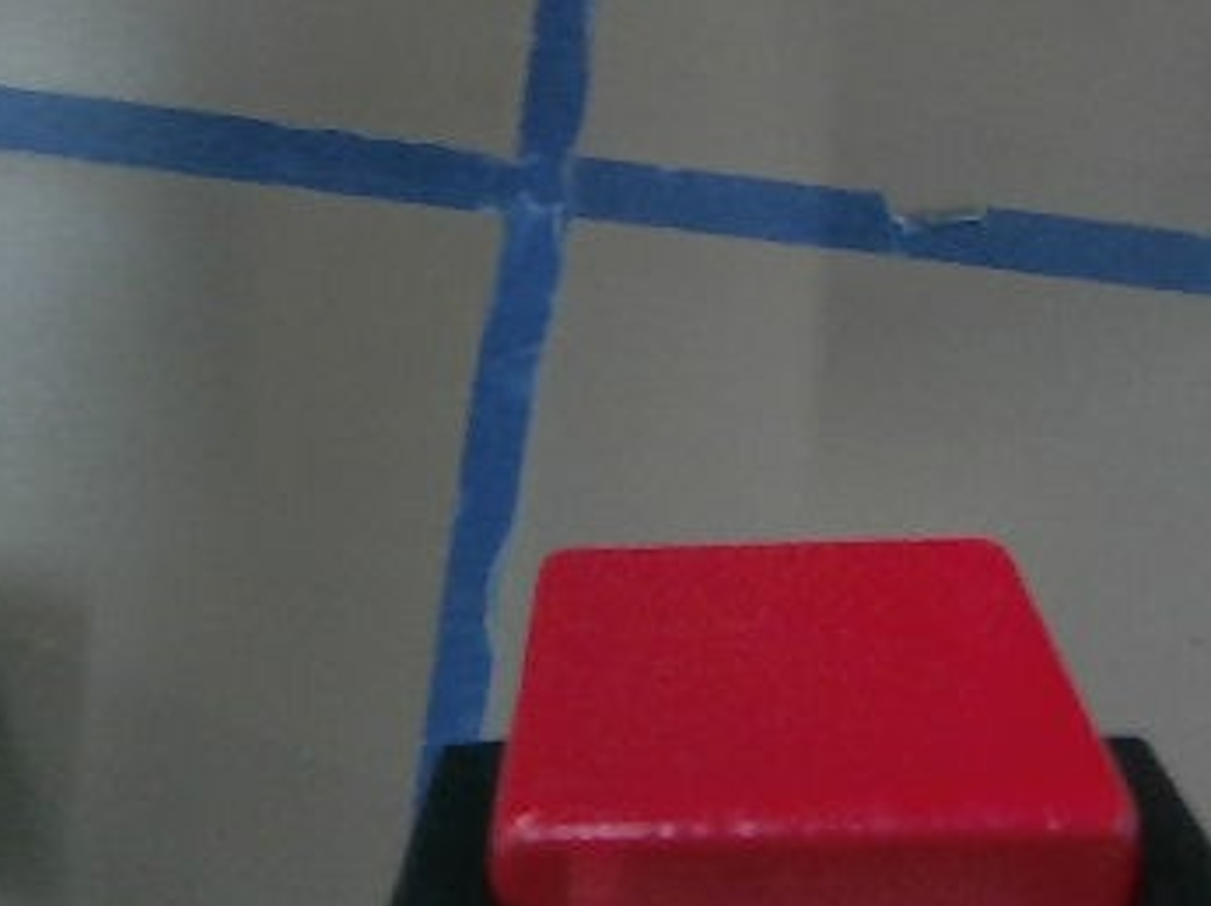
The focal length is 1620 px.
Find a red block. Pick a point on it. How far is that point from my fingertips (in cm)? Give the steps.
Where the fingertips would meet: pixel (785, 828), depth ≈ 16.0 cm
Red block: pixel (817, 809), depth ≈ 12.2 cm
Forward = object depth − fingertip depth = 12.2 − 16.0 = -3.8 cm
Right of the fingertips ≈ 0.0 cm
Down from the fingertips ≈ -1.5 cm
Distance = √(forward² + right² + down²) = √((-3.8)² + 0.0² + (-1.5)²) = 4.1 cm
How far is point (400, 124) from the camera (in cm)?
22.2
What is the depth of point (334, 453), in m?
0.23
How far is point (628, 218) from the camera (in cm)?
22.6
